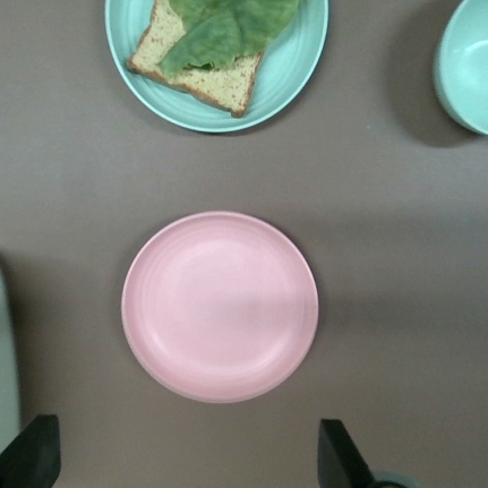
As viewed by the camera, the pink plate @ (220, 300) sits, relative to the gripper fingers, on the right.
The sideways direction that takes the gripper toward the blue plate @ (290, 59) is right.
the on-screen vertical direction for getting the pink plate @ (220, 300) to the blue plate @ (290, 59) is up
